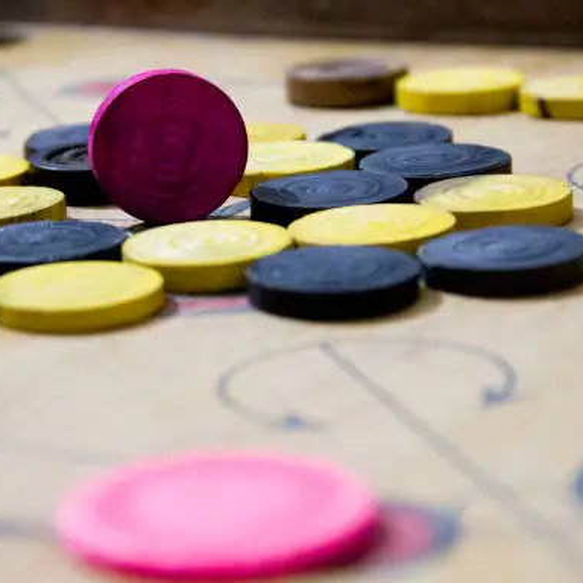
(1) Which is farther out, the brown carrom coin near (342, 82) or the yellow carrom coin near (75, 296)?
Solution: The brown carrom coin
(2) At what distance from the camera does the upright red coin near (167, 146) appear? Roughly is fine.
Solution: 478 mm
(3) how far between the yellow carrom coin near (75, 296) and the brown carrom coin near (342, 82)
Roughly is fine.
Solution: 189 mm
